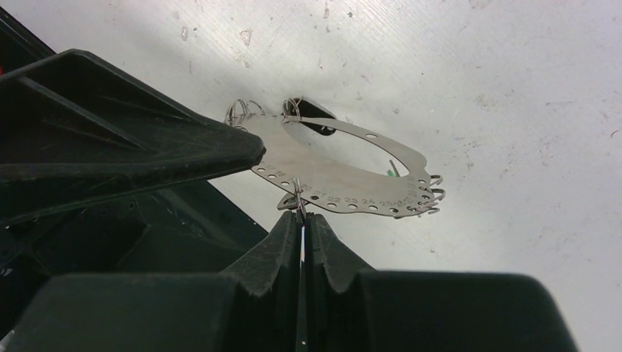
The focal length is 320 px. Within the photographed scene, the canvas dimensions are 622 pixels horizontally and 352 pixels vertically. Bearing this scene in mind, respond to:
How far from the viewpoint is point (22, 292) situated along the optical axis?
0.417 ft

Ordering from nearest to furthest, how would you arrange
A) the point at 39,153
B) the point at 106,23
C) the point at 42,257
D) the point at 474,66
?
the point at 39,153 < the point at 42,257 < the point at 474,66 < the point at 106,23

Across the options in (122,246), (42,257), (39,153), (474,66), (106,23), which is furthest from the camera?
(106,23)

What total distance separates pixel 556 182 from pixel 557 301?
15.2 cm

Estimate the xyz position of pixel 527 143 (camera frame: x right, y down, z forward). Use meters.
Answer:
(0.205, -0.030, 0.295)

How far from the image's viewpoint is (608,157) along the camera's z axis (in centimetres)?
29.0

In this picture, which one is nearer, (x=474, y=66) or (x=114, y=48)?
(x=474, y=66)

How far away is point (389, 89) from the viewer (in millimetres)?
292

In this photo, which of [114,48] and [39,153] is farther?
[114,48]

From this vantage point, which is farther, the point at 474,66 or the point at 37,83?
the point at 474,66

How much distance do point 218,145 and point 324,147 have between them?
0.707 feet

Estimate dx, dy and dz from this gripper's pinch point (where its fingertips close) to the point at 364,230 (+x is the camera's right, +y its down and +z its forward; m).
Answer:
(0.065, 0.043, 0.204)

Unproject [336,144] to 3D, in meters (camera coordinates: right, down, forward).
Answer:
(0.027, -0.031, 0.318)

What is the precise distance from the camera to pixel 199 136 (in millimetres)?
114

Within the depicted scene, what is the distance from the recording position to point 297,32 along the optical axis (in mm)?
283

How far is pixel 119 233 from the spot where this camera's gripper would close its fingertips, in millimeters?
97

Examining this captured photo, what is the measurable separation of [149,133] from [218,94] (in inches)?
8.47

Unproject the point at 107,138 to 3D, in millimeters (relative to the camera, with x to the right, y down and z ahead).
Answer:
(-66, -12, 104)

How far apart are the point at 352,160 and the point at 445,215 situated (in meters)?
0.12

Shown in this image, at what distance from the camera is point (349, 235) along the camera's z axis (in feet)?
1.18

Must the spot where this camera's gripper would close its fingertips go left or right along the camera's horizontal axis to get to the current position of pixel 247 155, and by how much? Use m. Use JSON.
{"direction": "left", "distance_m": 0.018}

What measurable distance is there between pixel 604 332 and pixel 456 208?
243 millimetres

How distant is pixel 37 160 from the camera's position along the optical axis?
0.09 metres

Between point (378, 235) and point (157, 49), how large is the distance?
0.30 metres

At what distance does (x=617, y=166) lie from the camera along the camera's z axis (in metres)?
0.29

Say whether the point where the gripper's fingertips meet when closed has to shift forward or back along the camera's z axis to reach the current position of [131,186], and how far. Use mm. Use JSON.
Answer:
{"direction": "back", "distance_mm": 52}

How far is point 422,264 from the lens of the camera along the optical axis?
0.36m
